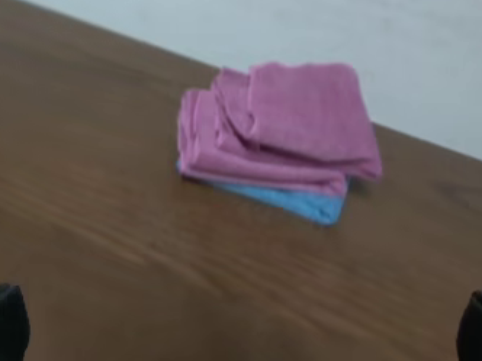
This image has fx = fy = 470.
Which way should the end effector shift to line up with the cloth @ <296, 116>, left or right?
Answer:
In the photo, the cloth @ <296, 116> is found to the right of the gripper.
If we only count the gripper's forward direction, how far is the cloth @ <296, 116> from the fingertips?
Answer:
The gripper's remaining advance to be level with the cloth @ <296, 116> is 12.4 in.
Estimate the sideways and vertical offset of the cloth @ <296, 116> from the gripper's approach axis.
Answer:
The in-plane displacement from the gripper axis to the cloth @ <296, 116> amounts to 2.0 in to the right and 3.5 in down.
